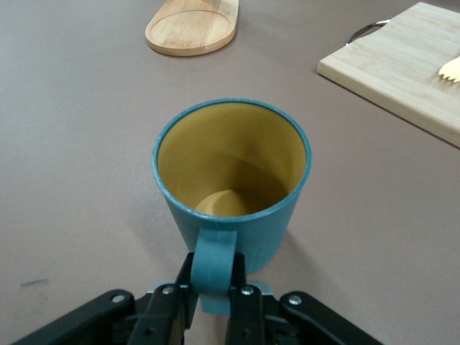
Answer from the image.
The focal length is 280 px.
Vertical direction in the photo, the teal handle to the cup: up.
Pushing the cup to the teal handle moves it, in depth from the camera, closer
